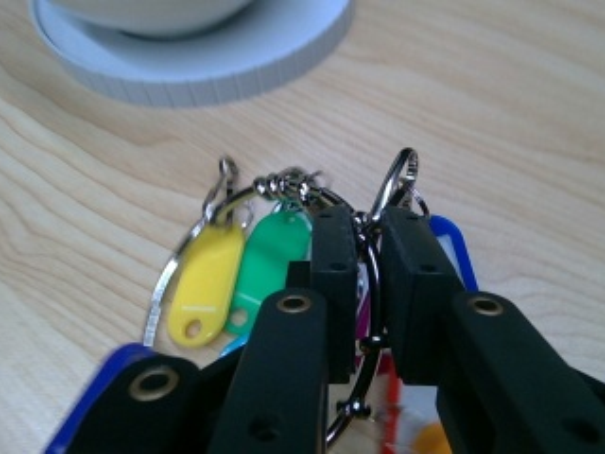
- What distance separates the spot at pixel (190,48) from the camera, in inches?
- about 7.7 inches
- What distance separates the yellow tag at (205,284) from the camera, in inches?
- about 5.8 inches
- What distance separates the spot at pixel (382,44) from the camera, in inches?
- about 8.3 inches
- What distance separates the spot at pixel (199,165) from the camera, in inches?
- about 7.0 inches
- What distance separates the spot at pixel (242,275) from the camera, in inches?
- about 5.6 inches
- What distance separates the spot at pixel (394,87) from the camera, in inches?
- about 7.7 inches
